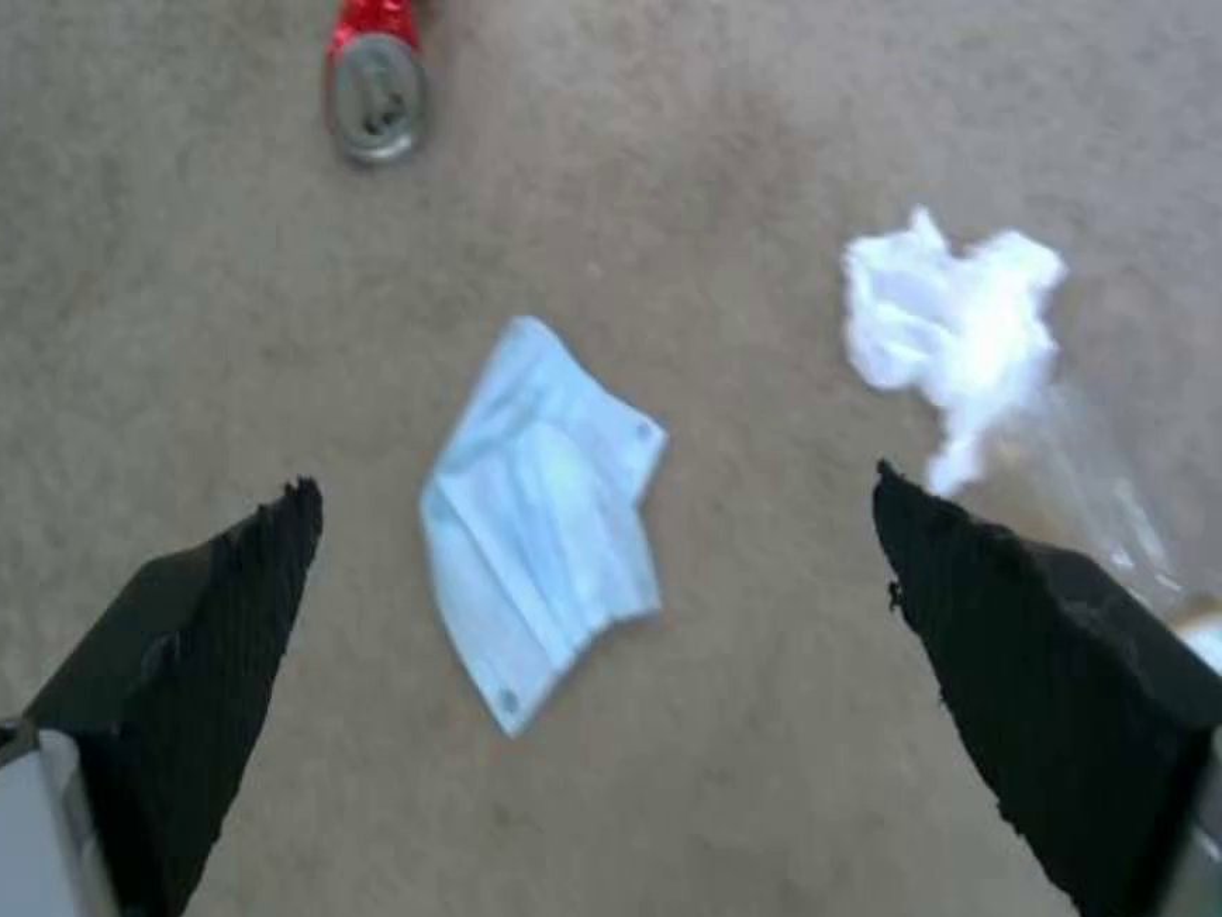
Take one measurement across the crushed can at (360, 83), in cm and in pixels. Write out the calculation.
True size ≈ 5.0 cm
Endpoints: (324, 85), (427, 81)
Size in the image = √((427 − 324)² + (85 − 81)²) = 103 px
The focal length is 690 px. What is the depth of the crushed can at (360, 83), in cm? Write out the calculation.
Distance from the camera = focal length × true size ÷ size in the image = 690 × 5.0 ÷ 103 = 33.5 cm
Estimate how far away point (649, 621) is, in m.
0.29
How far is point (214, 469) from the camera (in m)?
0.30
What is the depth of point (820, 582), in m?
0.30
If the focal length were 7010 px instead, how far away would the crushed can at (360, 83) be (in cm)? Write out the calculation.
Distance from the camera = focal length × true size ÷ size in the image = 7010 × 5.0 ÷ 103 = 340.3 cm
